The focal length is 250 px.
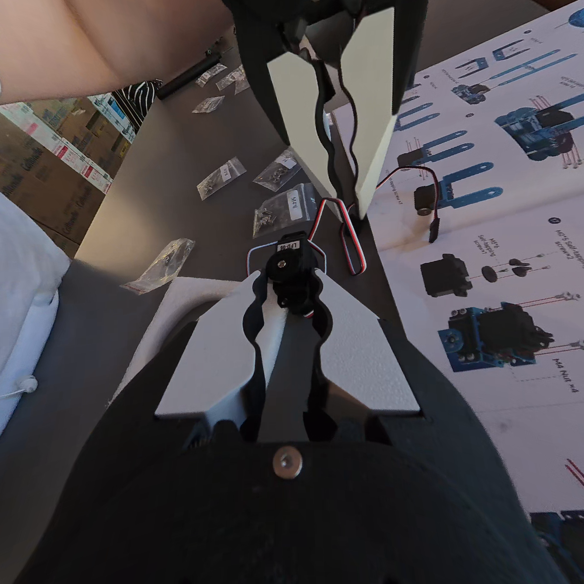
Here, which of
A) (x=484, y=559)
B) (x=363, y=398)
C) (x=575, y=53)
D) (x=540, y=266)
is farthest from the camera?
(x=575, y=53)

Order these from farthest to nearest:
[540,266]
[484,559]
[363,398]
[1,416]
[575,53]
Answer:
1. [1,416]
2. [575,53]
3. [540,266]
4. [363,398]
5. [484,559]

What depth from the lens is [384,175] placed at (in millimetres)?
197

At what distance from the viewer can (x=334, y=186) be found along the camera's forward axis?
16.4cm

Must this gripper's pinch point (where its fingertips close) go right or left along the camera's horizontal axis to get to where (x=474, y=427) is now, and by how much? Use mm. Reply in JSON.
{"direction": "right", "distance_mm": 46}

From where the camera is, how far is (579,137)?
15.0 centimetres

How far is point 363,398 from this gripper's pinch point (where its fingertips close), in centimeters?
9.9

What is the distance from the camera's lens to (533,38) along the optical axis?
217 millimetres

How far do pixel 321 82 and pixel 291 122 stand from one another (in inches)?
0.97

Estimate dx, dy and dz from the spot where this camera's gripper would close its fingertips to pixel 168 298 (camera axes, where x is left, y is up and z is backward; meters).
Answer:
(0.108, -0.019, -0.063)

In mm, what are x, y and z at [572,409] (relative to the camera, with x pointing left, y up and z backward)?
(-123, -52, -108)

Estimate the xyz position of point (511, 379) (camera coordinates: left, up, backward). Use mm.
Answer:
(-107, -43, -120)

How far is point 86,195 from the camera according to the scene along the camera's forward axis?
246.5cm

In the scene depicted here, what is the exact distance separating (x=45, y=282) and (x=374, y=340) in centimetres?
38.5

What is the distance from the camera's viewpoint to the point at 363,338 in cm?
8.5

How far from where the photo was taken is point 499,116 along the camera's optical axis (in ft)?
0.595

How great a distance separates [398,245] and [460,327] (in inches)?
2.62

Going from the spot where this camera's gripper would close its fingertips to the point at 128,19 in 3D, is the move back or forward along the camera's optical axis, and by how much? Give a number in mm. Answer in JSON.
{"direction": "forward", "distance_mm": 42}

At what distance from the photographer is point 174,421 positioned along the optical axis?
2.44 inches

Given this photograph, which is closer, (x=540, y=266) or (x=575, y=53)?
(x=540, y=266)

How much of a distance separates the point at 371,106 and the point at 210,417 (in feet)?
0.531

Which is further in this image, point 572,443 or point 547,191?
point 547,191

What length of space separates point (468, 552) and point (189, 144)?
0.471 meters

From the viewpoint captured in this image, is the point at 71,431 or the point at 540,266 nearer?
the point at 540,266

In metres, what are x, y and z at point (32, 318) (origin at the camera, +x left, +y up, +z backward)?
(0.285, -0.029, -0.269)

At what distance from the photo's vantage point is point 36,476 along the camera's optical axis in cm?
19.5

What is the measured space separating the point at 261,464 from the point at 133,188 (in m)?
0.451
